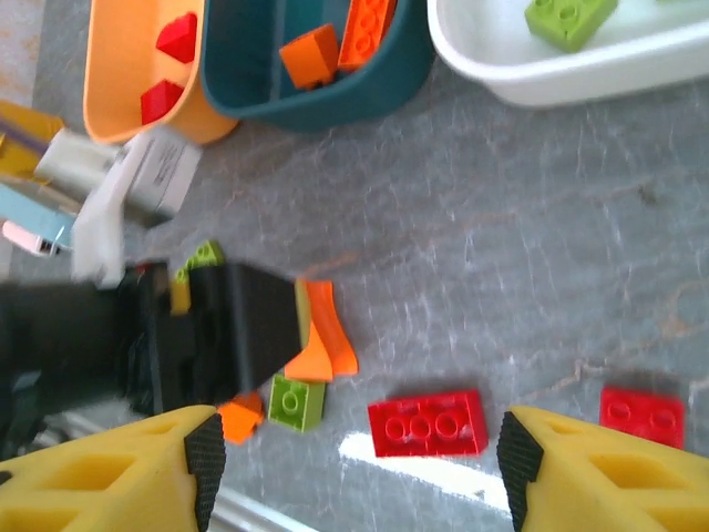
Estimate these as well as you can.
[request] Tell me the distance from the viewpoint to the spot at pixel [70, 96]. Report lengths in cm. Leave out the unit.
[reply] 55.2
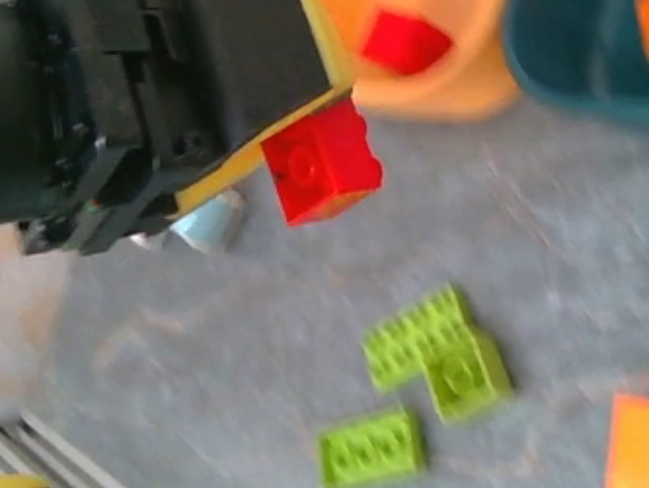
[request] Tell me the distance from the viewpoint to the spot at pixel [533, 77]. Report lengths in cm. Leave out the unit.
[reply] 31.5
